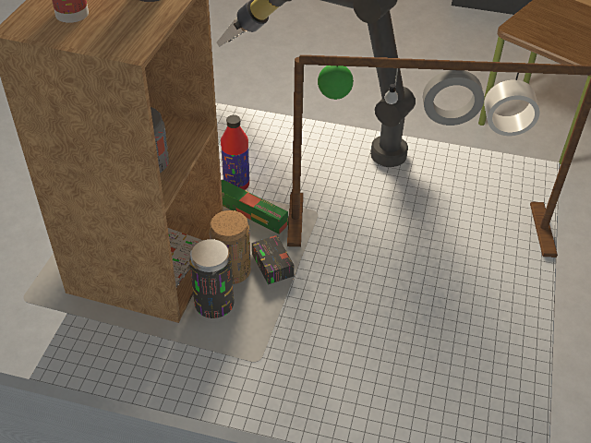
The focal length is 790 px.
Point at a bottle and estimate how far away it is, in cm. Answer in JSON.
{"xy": [235, 153], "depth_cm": 172.0}
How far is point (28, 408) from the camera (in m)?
1.263
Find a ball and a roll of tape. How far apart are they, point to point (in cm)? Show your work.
Ball: pixel (335, 81), depth ~ 143.9 cm
Roll of tape: pixel (452, 80), depth ~ 143.1 cm
Gap across the image ~ 21.2 cm
Depth gap = 143.9 - 143.1 = 0.8 cm
Distance = sqrt(gap across the image**2 + depth gap**2) = sqrt(21.2**2 + 0.8**2) = 21.2 cm
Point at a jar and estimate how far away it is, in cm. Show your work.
Position in the image: (235, 240)
Edges: (227, 210), (234, 284)
Size in pixels = sqrt((234 - 227)**2 + (284 - 210)**2) = 74 px
Actual size ~ 15.5 cm
Distance = focal length * actual size / size in pixels = 790 * 15.5 / 74 = 165.5 cm
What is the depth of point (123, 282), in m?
1.501
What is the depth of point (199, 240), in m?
1.662
